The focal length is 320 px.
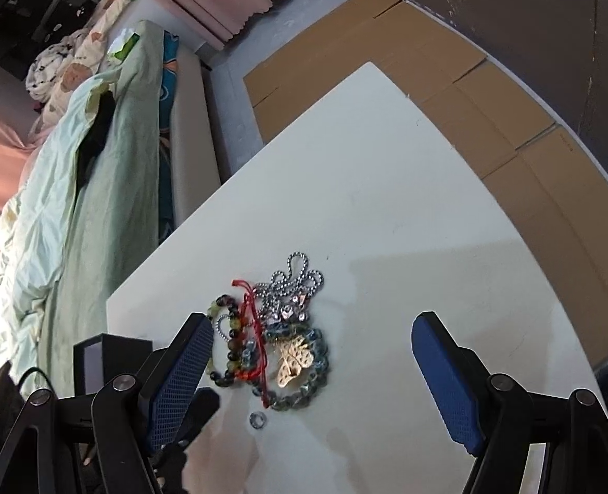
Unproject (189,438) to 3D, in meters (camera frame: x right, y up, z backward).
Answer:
(-0.067, -0.113, -0.156)

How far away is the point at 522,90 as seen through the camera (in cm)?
54.0

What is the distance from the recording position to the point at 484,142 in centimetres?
58.4

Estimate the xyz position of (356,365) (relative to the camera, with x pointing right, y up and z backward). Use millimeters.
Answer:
(30, -69, -176)

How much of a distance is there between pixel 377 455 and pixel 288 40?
1354 millimetres

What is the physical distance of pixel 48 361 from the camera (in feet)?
1.81

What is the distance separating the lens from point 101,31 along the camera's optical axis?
1.08m

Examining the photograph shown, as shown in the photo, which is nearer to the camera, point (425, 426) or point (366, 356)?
point (425, 426)

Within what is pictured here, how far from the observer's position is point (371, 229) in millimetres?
193

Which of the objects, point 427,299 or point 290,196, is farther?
point 290,196

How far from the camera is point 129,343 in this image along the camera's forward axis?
0.28 m

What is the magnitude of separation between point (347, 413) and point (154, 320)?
23.1 centimetres

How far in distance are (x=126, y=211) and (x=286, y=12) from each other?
4.097ft

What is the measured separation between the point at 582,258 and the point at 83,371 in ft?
2.59

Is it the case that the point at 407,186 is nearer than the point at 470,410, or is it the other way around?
the point at 470,410

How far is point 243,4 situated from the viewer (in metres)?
1.17

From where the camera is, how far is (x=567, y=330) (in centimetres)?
11.0

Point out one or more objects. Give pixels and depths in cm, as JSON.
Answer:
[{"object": "pale cream carved pendant", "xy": [293, 358], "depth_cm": 19.9}]
